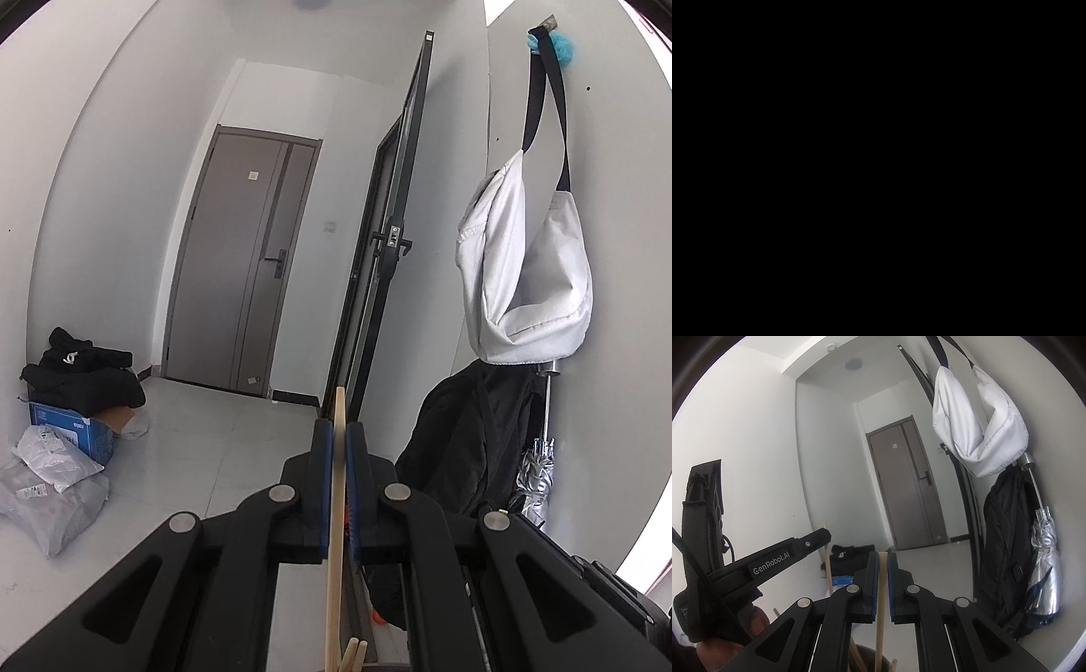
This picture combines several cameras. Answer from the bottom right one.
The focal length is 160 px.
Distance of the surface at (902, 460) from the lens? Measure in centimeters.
It's roughly 231.5 cm from the lens.
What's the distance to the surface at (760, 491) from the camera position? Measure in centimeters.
The camera is 83.8 cm from the surface at (760, 491).
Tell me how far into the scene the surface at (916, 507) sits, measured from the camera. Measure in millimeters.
Estimated at 2357 mm.
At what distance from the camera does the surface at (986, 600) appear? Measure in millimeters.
It's about 259 mm away.
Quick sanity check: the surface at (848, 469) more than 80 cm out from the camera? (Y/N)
Y.
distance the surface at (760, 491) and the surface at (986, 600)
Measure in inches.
Straight line: 49.6 in.
